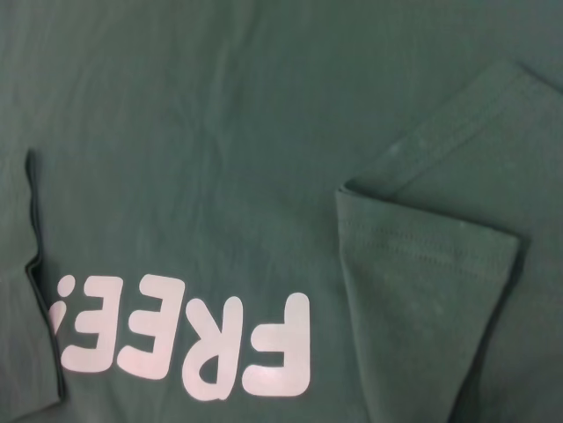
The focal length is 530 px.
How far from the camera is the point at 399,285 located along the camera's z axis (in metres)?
0.228

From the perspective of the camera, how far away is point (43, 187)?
14.16 inches

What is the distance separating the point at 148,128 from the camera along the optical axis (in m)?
0.334

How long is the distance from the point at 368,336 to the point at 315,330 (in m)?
0.028

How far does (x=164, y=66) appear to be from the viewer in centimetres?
34.5

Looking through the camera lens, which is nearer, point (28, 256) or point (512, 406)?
point (512, 406)

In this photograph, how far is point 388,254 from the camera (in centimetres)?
23.4

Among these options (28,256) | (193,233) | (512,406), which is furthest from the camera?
(28,256)

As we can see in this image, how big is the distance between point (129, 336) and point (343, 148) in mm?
153

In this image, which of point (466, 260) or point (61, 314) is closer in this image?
point (466, 260)

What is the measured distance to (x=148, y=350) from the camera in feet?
0.929

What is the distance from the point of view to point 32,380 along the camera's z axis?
1.016 ft

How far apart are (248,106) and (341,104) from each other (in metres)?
0.058

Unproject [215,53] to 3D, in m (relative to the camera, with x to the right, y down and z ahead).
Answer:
(-0.044, -0.098, 0.329)

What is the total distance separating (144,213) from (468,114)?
18.6cm

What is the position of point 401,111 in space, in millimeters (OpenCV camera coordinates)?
(56, -50, 260)

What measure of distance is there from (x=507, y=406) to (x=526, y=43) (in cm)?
15.6

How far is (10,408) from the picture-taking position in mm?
311

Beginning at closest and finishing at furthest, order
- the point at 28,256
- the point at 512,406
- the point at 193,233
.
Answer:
1. the point at 512,406
2. the point at 193,233
3. the point at 28,256

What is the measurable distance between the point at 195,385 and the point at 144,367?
34mm

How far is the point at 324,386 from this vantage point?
23.6cm

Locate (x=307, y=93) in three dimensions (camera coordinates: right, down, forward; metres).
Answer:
(0.011, -0.065, 0.288)
